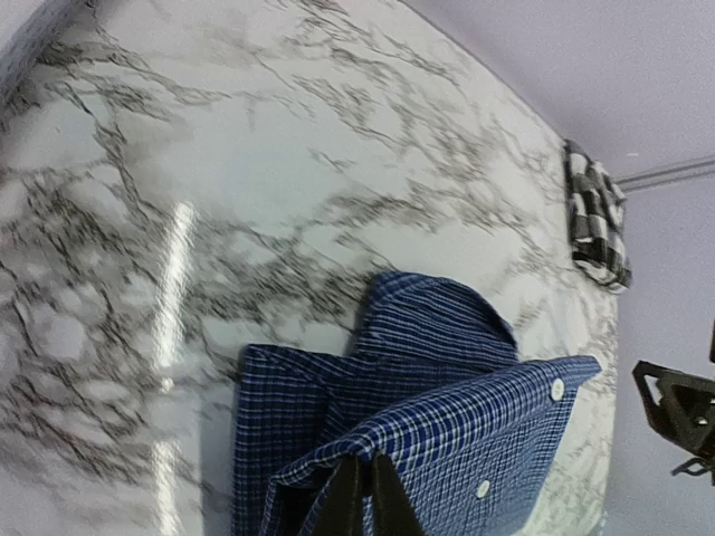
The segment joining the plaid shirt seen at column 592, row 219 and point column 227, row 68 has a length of 19.1 inches.
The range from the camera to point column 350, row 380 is 8.4 inches.
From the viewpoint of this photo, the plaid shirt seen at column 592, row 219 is 18.1 inches away.
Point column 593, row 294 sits 21.3 inches from the camera.
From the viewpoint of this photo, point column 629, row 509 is 21.4 inches away.
